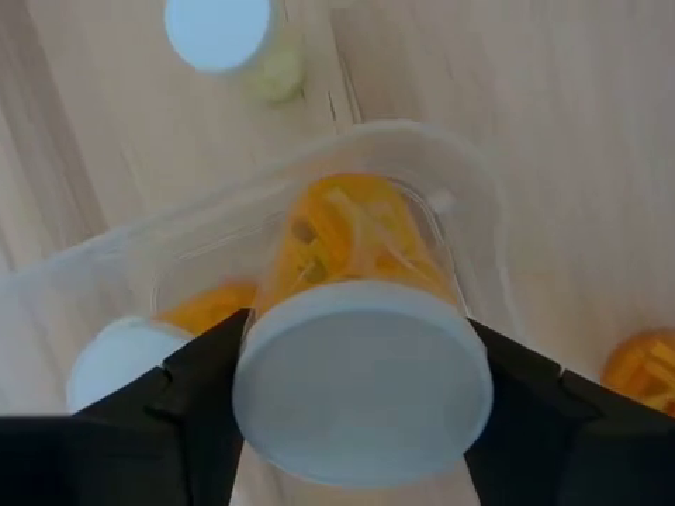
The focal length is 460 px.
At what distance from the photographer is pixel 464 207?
167 millimetres

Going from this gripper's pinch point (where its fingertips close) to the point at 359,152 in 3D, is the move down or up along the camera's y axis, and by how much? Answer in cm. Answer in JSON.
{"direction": "up", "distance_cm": 5.7}

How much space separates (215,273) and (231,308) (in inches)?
1.14

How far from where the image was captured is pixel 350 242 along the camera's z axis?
3.93 inches

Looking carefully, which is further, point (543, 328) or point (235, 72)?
point (543, 328)

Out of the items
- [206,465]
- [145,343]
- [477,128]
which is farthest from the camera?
[477,128]

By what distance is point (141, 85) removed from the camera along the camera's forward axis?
0.170 metres

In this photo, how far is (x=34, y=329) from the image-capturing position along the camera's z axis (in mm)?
190

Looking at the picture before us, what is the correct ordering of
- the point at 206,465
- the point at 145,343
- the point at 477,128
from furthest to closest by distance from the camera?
1. the point at 477,128
2. the point at 145,343
3. the point at 206,465

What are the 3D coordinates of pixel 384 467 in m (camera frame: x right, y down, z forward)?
(0.009, 0.043, 0.092)

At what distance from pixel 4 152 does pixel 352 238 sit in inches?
6.47

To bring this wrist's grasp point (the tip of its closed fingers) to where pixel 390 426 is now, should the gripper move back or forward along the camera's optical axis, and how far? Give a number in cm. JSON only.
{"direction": "back", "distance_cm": 2.1}

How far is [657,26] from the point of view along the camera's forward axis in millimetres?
152

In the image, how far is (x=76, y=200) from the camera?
0.179 metres

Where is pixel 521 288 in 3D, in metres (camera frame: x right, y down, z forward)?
(0.067, 0.013, 0.170)

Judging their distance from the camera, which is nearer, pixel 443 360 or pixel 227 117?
pixel 443 360

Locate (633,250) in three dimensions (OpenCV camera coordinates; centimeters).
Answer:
(10.3, -0.1, 16.4)

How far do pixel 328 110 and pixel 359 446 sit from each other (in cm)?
11.8

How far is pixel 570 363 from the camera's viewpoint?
172 mm

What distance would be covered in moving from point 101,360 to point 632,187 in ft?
0.574

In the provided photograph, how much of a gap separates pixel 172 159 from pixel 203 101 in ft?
0.082

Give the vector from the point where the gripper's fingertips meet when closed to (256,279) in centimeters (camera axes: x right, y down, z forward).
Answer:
(-3.6, -1.0, 6.8)

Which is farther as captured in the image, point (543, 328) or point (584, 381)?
point (543, 328)

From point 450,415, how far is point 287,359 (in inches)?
1.30

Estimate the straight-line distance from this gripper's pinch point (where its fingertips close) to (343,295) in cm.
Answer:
3.3

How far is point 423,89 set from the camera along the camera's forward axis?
6.39 inches

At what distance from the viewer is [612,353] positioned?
17.0cm
